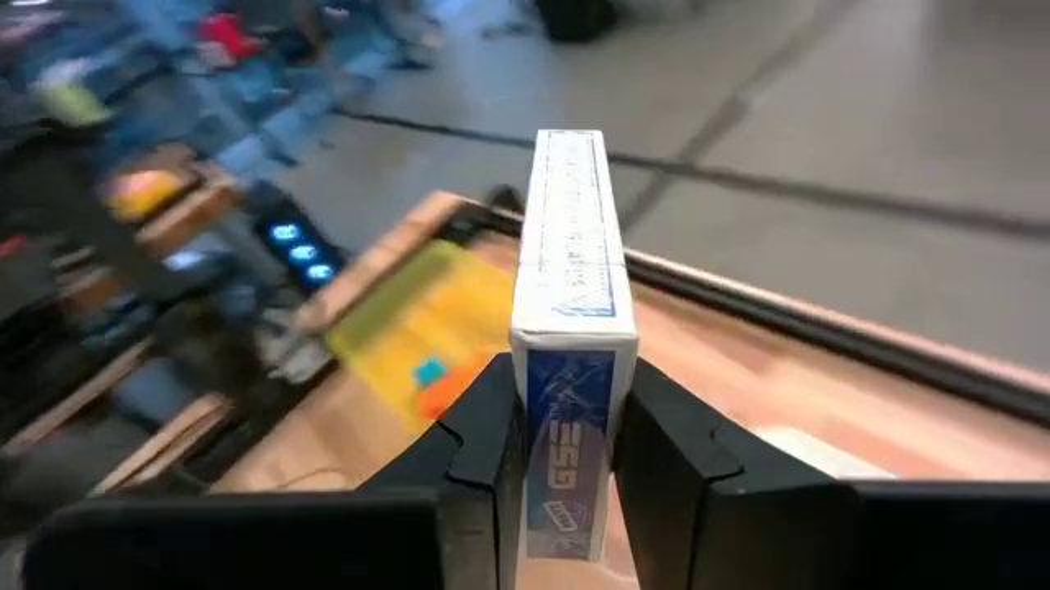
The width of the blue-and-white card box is two centimetres.
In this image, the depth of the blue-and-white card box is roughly nine centimetres.
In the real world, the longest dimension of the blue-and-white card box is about ten centimetres.
